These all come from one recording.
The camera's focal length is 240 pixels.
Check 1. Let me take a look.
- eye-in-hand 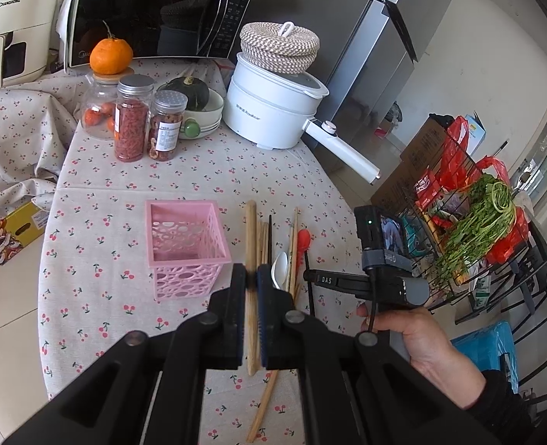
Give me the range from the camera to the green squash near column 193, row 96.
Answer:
Approximately 401mm.
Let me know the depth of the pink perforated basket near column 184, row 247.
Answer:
Approximately 291mm.
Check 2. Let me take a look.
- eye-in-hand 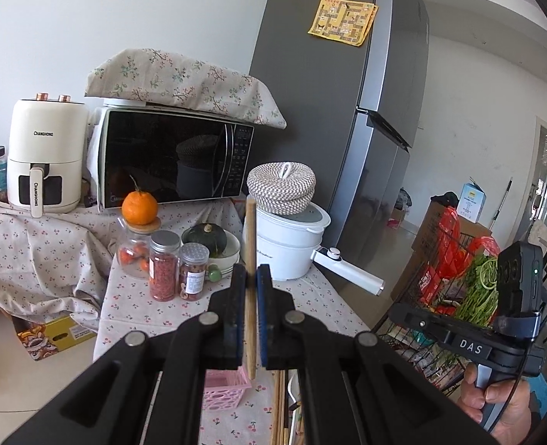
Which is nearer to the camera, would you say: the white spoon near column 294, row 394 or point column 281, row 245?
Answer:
The white spoon near column 294, row 394.
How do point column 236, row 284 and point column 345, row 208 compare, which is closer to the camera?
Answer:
Point column 236, row 284.
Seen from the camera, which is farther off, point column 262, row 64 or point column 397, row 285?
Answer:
Point column 397, row 285.
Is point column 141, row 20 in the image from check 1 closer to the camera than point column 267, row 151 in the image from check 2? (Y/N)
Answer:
Y.
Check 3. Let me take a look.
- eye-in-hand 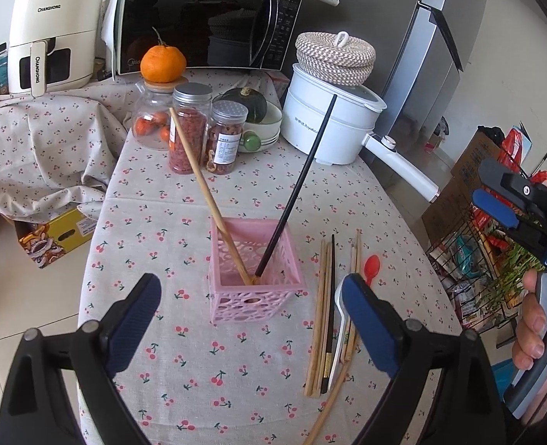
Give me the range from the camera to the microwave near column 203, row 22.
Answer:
Approximately 360mm.
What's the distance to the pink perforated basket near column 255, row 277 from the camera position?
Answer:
Approximately 244mm.
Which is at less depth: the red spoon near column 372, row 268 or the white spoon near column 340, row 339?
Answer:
The white spoon.
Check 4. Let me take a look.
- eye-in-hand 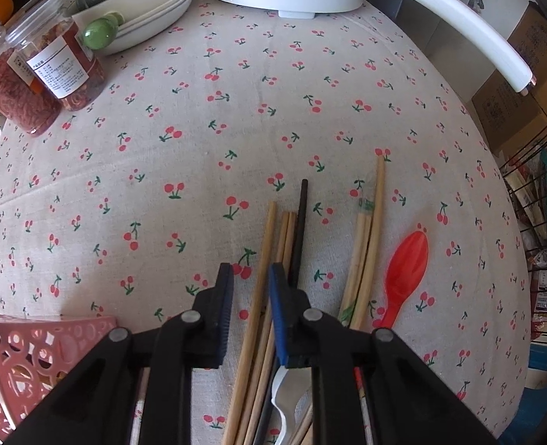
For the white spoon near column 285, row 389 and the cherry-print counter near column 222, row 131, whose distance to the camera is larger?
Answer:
The cherry-print counter.
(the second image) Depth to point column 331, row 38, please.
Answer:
Approximately 626mm.
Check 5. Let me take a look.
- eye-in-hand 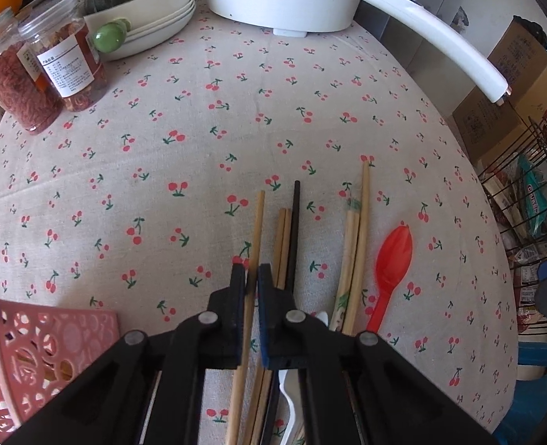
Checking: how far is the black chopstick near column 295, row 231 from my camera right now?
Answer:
Approximately 151mm.
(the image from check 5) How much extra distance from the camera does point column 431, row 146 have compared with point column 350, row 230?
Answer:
Approximately 45mm.
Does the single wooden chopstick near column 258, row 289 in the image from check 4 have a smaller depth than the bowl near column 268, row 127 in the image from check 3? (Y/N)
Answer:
Y.
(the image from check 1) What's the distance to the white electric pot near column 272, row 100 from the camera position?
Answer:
Approximately 443mm.
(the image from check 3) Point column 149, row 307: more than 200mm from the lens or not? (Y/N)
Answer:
N.
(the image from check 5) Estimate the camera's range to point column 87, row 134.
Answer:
Approximately 152mm.
